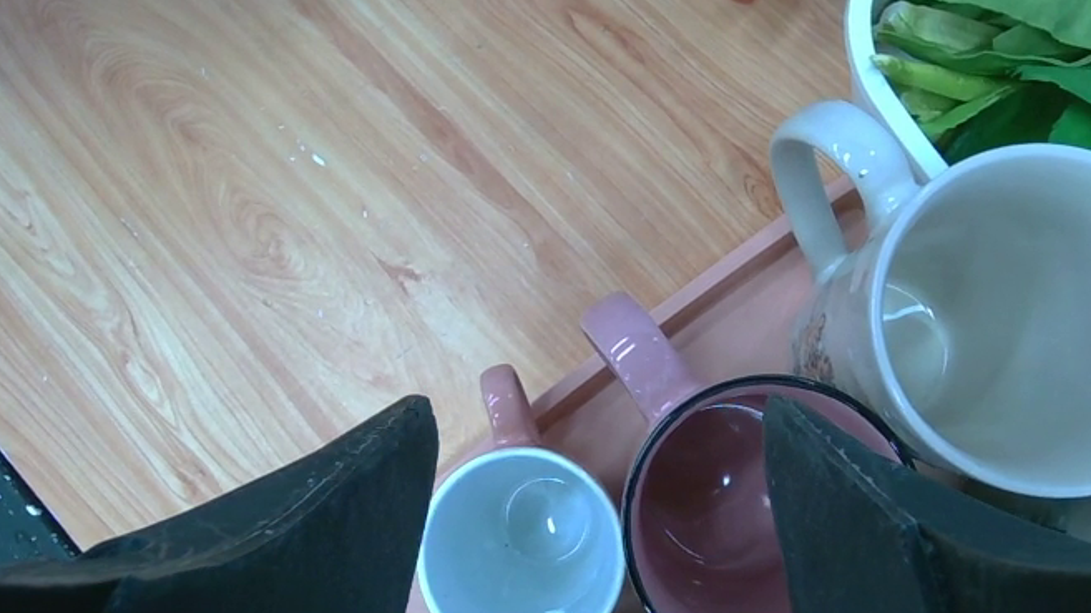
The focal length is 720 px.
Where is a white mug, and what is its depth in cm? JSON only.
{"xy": [1017, 323], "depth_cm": 26.3}
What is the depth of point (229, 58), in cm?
36.9
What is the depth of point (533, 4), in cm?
36.6
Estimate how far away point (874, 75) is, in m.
0.271
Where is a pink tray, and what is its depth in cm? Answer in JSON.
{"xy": [724, 319], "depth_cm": 32.8}
